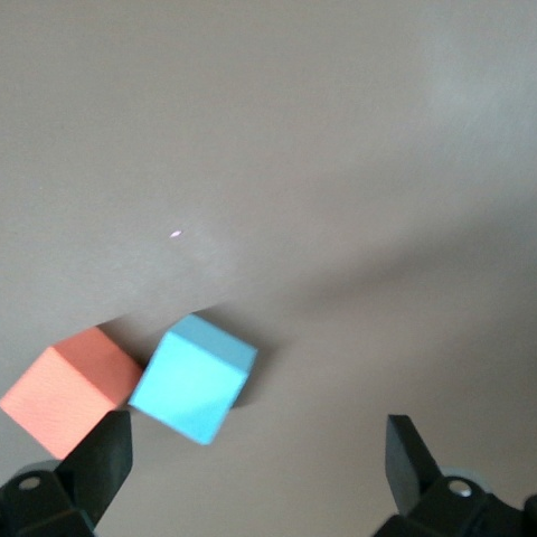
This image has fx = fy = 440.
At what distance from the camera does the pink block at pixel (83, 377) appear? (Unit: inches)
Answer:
approximately 11.6 inches
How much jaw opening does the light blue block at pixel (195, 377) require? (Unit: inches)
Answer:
approximately 2.5 inches
